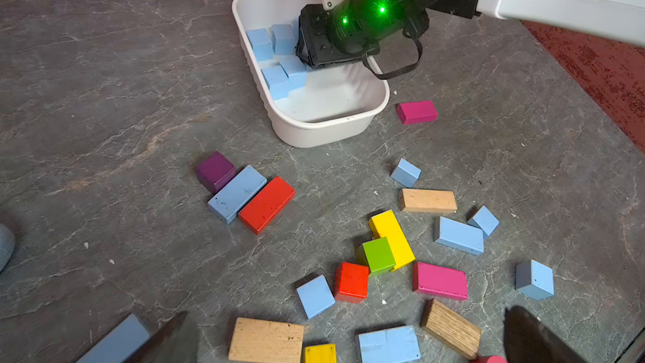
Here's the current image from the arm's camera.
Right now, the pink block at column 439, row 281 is 28.8 cm from the gripper tips.
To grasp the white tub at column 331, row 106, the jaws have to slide left.
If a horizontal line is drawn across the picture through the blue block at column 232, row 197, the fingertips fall below it.
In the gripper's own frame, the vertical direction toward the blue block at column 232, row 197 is down.
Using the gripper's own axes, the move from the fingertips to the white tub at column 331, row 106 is 2.8 cm left, 6.9 cm down and 37.4 cm forward.
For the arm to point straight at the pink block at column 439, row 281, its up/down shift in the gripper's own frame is 19.6 cm down.
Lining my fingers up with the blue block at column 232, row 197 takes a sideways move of 12.8 cm left.
